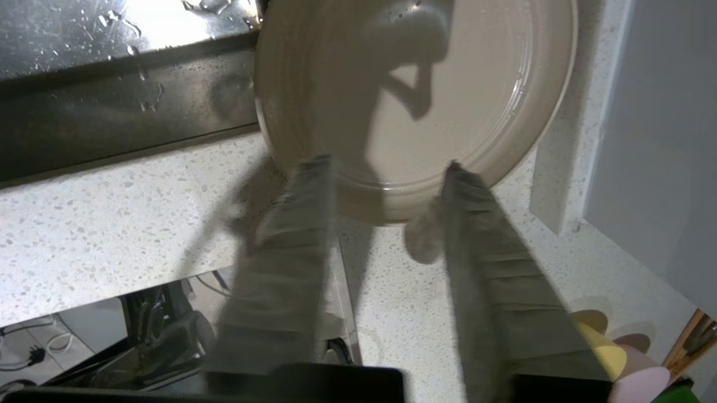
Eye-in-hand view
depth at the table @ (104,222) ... 0.261 m
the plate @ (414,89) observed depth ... 0.276 m
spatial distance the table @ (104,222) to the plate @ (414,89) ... 0.226 m
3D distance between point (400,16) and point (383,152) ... 0.090 m
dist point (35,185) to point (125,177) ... 0.051 m
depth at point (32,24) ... 0.366 m
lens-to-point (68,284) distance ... 0.278 m
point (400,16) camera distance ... 0.249 m
